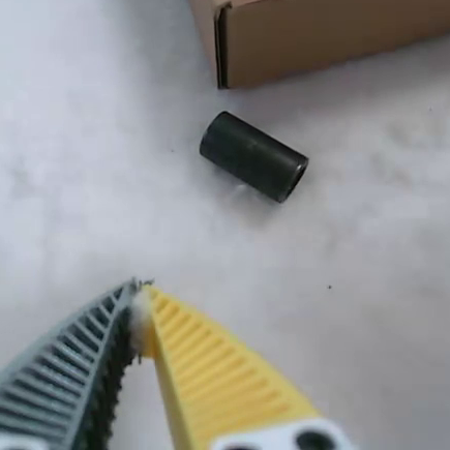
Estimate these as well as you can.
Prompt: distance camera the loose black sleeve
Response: Close to 0.164 m.

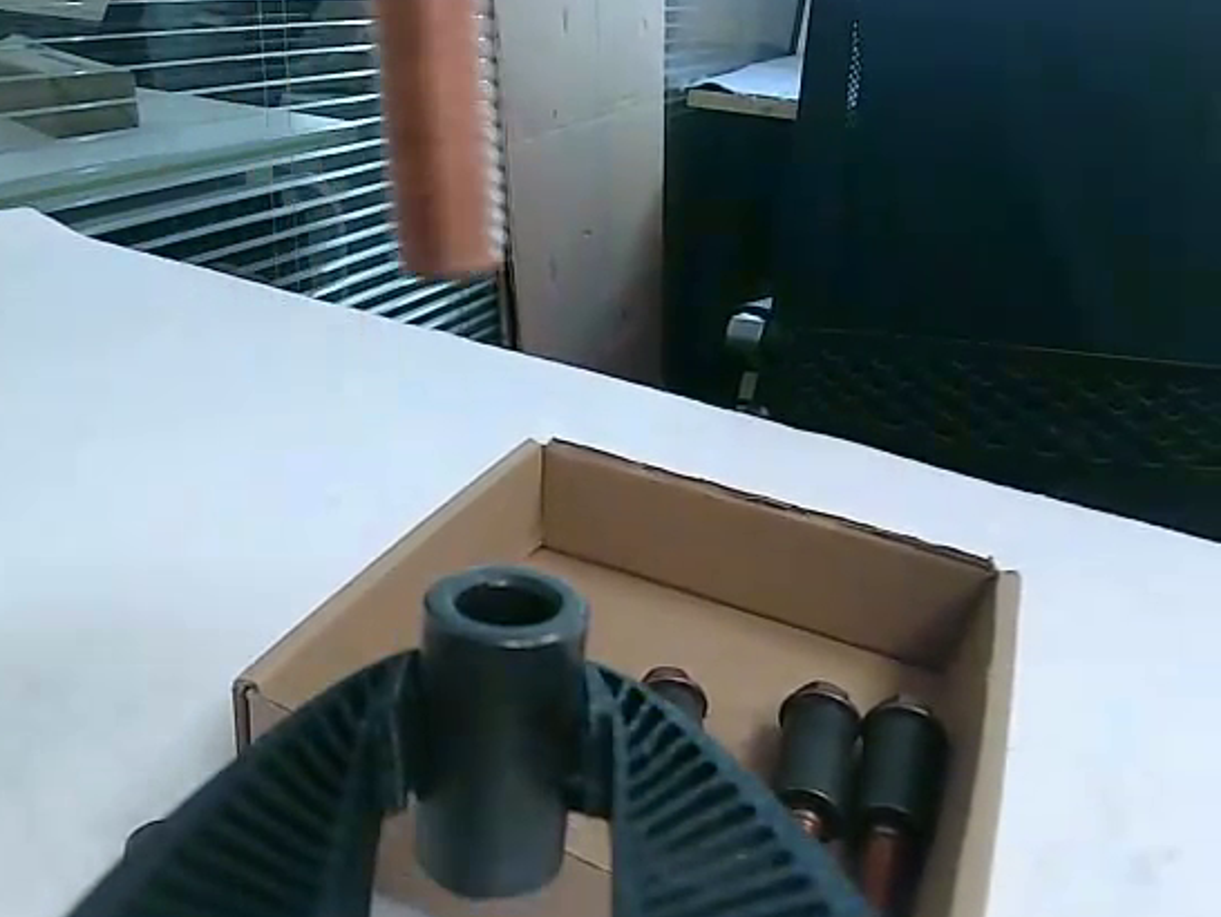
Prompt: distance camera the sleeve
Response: Close to 0.112 m.

